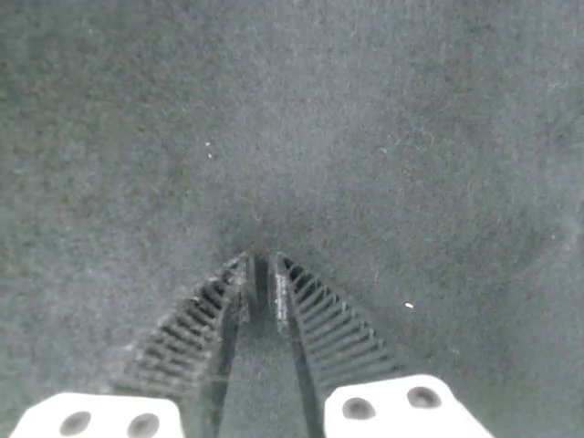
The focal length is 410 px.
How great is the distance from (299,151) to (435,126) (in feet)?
0.146

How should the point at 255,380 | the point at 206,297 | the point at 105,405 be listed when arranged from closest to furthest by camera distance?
the point at 105,405
the point at 206,297
the point at 255,380

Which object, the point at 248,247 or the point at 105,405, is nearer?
the point at 105,405

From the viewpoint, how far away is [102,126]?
0.116 meters

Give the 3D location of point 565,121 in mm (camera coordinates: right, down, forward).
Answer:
(92, -31, 138)

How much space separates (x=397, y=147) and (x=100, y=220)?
0.299ft

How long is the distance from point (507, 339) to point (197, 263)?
0.108 meters

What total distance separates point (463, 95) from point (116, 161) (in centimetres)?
10.7

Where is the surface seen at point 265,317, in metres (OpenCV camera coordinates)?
(-0.006, 0.031, 0.123)

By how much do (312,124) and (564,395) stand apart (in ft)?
0.433

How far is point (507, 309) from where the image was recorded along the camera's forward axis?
0.464 feet

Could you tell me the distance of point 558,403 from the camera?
0.485 ft

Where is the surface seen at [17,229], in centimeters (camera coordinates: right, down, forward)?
(-7.4, 0.4, 11.4)

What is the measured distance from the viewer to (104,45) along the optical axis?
4.49 inches

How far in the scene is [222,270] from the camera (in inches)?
4.47

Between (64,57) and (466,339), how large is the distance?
150 mm

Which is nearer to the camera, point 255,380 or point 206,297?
point 206,297

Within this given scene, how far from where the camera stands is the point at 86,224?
0.384 ft

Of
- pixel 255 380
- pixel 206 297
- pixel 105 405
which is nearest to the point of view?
pixel 105 405

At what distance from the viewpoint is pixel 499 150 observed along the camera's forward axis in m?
0.136

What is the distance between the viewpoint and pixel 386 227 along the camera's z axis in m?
0.132

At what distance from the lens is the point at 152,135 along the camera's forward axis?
11.8cm

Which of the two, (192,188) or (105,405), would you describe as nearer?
(105,405)
